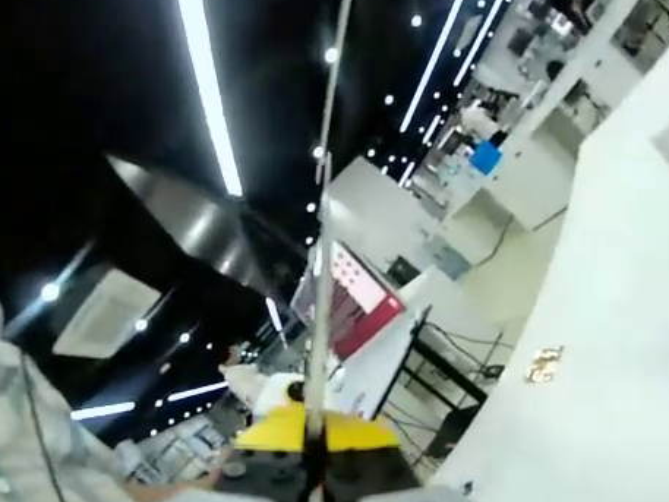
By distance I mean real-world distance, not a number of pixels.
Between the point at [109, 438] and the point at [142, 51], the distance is 586 cm.
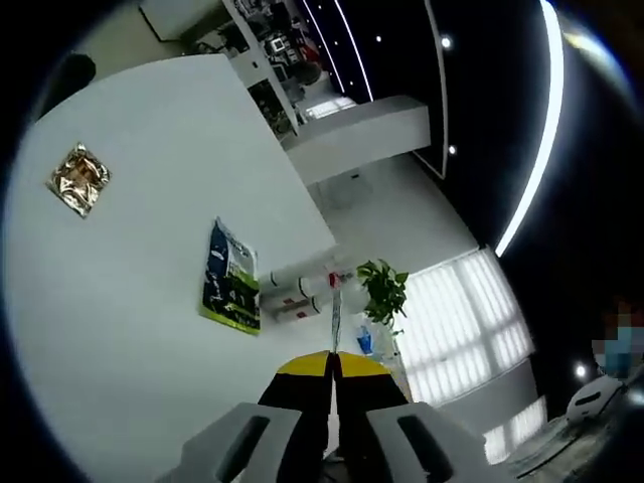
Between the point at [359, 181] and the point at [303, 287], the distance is 344 cm.
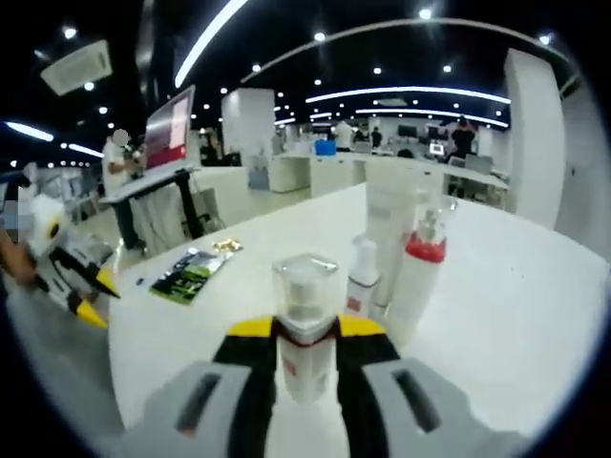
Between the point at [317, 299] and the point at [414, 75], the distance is 490 cm.
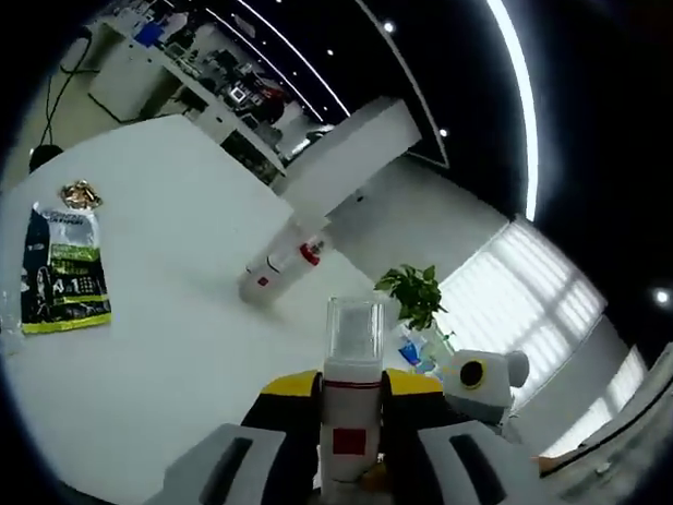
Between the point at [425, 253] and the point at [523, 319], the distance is 146 cm.
